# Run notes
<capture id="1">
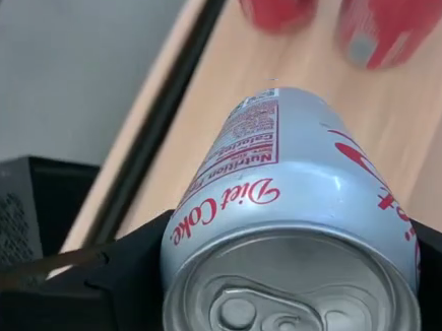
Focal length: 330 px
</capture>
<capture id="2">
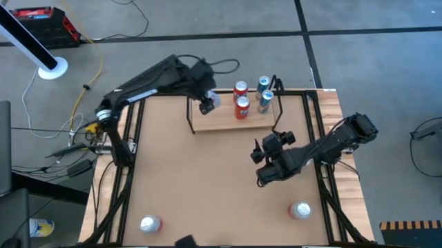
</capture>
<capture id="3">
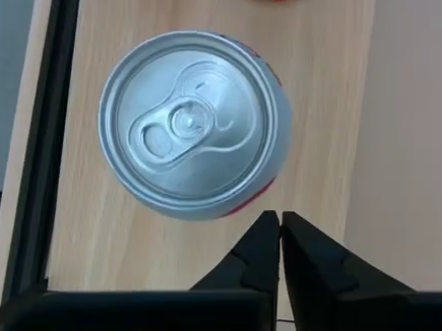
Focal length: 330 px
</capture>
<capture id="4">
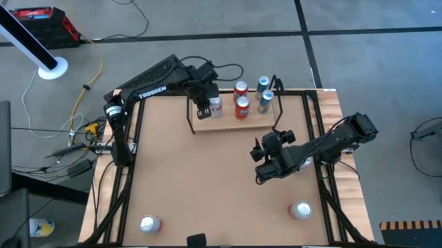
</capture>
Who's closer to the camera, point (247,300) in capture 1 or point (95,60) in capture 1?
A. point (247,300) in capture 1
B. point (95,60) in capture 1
A
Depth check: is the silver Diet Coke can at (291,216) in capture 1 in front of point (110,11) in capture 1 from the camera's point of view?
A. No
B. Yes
B
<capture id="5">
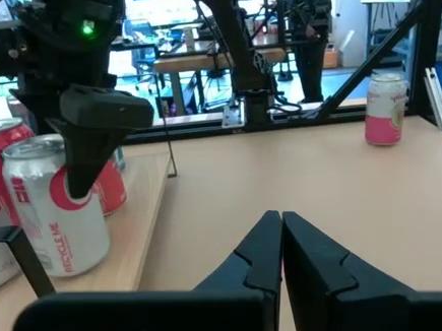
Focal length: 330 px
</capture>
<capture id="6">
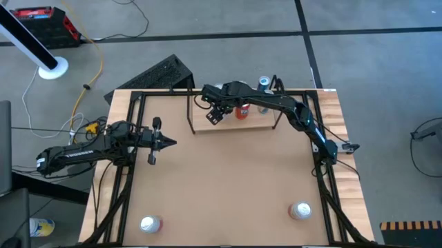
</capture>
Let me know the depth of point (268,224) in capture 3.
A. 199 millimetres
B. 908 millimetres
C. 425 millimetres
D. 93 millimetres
D
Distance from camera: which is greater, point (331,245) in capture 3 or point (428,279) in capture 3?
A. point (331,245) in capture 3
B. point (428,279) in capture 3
B
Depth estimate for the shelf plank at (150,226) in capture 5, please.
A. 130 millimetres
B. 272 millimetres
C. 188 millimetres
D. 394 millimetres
D
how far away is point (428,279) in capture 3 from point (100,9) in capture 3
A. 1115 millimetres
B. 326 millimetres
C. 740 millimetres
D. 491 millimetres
B
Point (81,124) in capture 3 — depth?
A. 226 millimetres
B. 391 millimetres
A
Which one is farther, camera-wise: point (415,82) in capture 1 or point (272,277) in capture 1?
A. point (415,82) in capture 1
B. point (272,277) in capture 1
A
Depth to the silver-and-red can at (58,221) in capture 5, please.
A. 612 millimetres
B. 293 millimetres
B
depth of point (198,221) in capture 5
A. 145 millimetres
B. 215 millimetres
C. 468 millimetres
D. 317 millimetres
C
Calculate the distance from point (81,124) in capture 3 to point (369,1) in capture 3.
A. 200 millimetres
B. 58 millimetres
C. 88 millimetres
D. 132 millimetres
A
